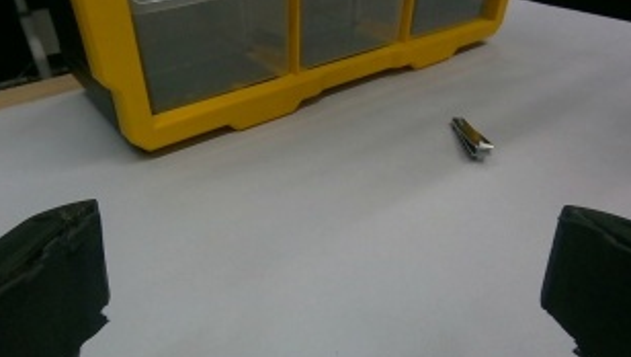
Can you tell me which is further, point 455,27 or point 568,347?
point 455,27

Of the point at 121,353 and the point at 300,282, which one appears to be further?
the point at 300,282

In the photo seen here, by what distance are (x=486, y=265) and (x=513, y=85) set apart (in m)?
0.233

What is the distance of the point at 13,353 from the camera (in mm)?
58

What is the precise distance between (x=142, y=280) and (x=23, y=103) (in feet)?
0.795

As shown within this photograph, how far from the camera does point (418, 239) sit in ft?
0.780

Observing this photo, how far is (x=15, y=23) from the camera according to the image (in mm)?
1364

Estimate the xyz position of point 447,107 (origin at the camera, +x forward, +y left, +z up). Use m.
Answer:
(0.363, -0.103, 0.055)

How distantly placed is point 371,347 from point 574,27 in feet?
1.642

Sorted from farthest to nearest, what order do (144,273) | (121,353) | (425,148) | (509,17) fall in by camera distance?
(509,17) > (425,148) > (144,273) > (121,353)

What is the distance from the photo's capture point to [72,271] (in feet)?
0.240

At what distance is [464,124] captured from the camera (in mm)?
325

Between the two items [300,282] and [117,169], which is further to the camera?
[117,169]

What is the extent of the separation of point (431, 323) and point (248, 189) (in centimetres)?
12.9

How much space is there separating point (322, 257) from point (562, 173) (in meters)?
0.173

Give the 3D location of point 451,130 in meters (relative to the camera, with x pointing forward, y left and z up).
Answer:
(0.335, -0.098, 0.035)

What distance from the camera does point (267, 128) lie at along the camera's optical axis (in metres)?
0.329

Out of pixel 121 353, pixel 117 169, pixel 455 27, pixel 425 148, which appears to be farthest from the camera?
pixel 455 27

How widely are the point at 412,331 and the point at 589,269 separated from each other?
0.120m

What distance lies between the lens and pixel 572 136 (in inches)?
13.07

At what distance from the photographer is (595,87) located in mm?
403

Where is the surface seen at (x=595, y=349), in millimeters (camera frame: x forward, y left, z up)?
(81, -50, -31)

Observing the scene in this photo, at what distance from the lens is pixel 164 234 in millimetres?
232
